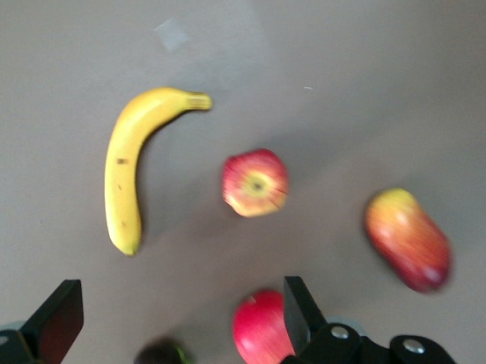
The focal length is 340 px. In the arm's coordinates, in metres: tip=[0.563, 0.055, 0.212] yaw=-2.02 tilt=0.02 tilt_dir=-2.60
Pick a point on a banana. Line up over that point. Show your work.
Banana: pixel (131, 167)
Spot straight below the gripper: (194, 192)
Gap right in the picture ~ -0.061 m
Gap up in the picture ~ 0.035 m
Picture right, in the arm's axes = (cos(yaw), sin(yaw)) = (cos(-2.02), sin(-2.02)) = (-0.434, -0.901)
Picture up, in the arm's axes = (-sin(yaw), cos(yaw)) = (0.901, -0.434)
Move = gap right * picture right + gap up * picture up = -0.061 * (-0.434, -0.901) + 0.035 * (0.901, -0.434) = (0.058, 0.040) m
New position = tip + move = (0.563, 0.055) + (0.058, 0.040) = (0.621, 0.095) m
Length of the move = sqrt(0.058**2 + 0.040**2) = 0.070 m
Already lined up (within 0.02 m)? 0.070 >= 0.02, so no
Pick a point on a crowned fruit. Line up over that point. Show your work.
Crowned fruit: pixel (262, 329)
Spot straight below the gripper: (194, 192)
Gap right in the picture ~ 0.066 m
Gap up in the picture ~ -0.127 m
Picture right, in the arm's axes = (cos(yaw), sin(yaw)) = (cos(-2.02), sin(-2.02)) = (-0.434, -0.901)
Picture up, in the arm's axes = (-sin(yaw), cos(yaw)) = (0.901, -0.434)
Move = gap right * picture right + gap up * picture up = 0.066 * (-0.434, -0.901) + (-0.127) * (0.901, -0.434) = (-0.143, -0.004) m
New position = tip + move = (0.563, 0.055) + (-0.143, -0.004) = (0.420, 0.051) m
Length of the move = sqrt((-0.143)**2 + (-0.004)**2) = 0.143 m
Already lined up (within 0.02 m)? 0.143 >= 0.02, so no
